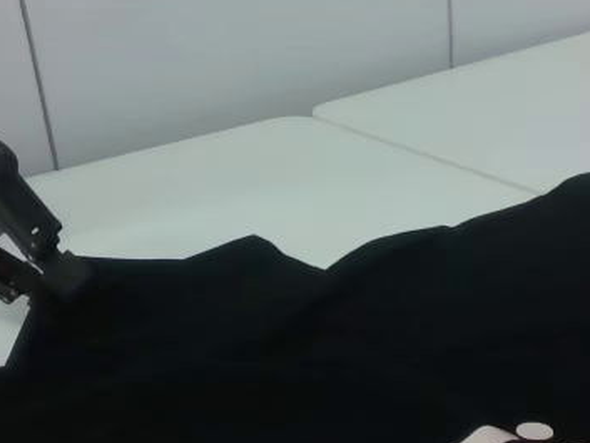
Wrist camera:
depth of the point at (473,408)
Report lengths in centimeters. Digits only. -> 41.4
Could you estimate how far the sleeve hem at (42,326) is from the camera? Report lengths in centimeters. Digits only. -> 51.7
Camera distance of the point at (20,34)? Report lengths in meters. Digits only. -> 0.816
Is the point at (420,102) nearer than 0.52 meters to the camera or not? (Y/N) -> N.
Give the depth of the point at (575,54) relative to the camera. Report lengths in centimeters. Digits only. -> 97.4
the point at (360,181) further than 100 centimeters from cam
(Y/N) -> N.
